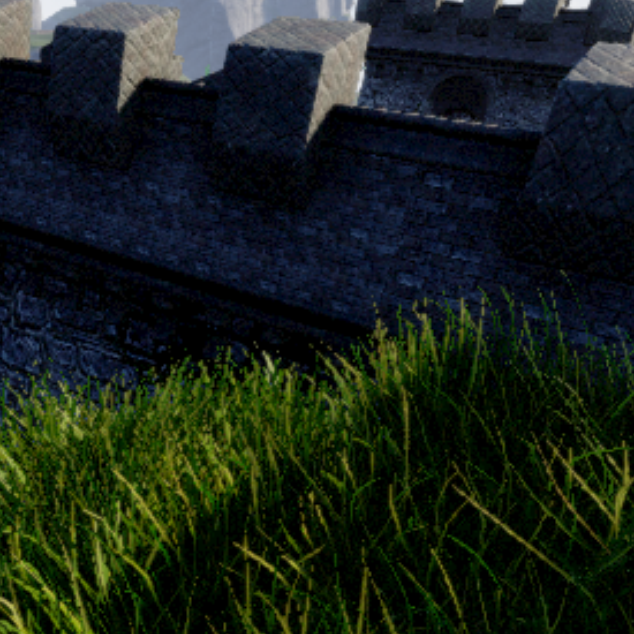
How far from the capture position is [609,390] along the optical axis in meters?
3.13

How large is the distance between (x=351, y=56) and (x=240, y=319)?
3.83m

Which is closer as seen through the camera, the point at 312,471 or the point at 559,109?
the point at 312,471

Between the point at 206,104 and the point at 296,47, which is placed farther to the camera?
the point at 206,104

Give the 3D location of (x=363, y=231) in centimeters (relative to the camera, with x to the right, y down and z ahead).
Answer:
(47, -105, 1012)

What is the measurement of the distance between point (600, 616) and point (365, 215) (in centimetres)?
826

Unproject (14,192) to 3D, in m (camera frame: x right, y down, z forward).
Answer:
(-5.26, -2.18, 12.40)

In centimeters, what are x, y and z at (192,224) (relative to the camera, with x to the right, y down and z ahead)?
(-192, -135, 1110)

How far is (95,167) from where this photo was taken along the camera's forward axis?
38.3ft

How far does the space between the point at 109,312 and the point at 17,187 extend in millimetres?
2688

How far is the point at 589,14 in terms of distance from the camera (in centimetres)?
3631

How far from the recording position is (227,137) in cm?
1013

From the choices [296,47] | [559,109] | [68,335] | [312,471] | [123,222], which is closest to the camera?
[312,471]

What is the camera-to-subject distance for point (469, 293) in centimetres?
970

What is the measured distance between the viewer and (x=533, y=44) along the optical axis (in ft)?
122

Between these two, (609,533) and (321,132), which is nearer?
(609,533)

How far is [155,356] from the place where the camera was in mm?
12245

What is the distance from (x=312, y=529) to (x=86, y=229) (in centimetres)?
1021

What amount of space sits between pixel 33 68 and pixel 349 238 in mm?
6063

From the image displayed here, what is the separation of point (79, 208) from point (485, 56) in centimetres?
2968

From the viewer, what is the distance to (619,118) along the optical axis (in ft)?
27.8

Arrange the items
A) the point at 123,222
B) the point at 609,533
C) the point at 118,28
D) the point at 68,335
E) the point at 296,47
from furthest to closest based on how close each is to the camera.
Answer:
1. the point at 68,335
2. the point at 123,222
3. the point at 118,28
4. the point at 296,47
5. the point at 609,533

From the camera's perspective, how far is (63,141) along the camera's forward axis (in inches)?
449
